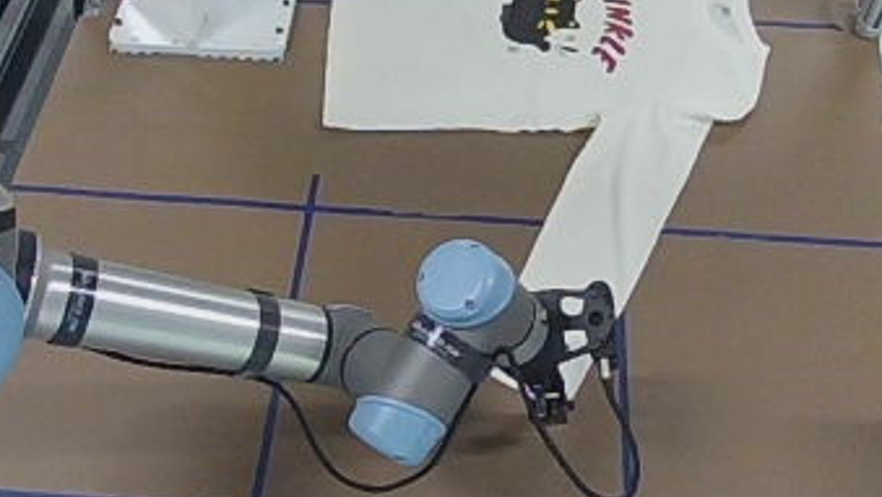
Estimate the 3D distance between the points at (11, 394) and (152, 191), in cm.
31.4
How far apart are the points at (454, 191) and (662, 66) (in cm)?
38.3
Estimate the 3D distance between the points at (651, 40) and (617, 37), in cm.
5.0
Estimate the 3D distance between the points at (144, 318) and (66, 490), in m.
0.346
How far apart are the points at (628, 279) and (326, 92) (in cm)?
50.6
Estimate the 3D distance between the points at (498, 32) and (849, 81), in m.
0.516
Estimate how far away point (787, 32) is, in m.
1.450
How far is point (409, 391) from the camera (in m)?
0.808
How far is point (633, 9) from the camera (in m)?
1.468
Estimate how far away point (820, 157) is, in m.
1.309
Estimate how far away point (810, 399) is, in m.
1.103
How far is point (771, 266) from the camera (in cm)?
121.0
